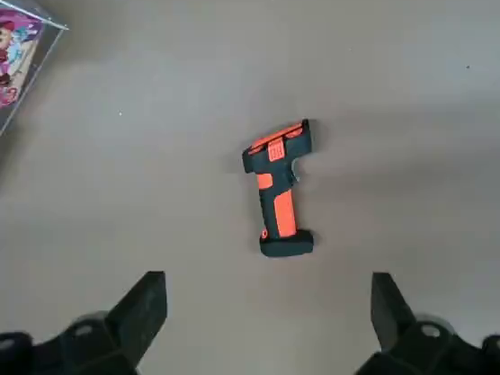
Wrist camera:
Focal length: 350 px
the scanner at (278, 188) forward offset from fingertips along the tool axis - 338 millimetres
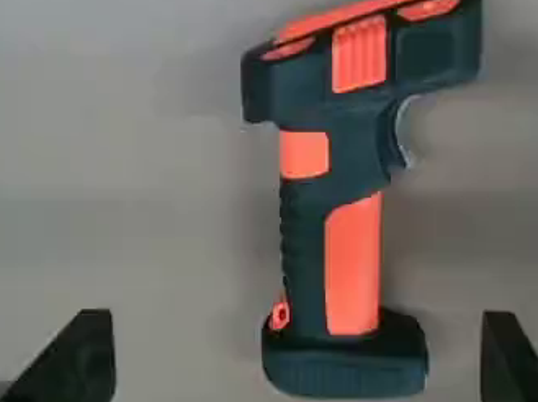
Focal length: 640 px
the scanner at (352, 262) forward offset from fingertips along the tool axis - 114 millimetres
